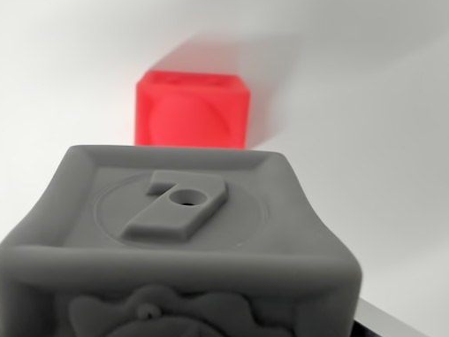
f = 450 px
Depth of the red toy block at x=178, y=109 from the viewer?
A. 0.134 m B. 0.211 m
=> B
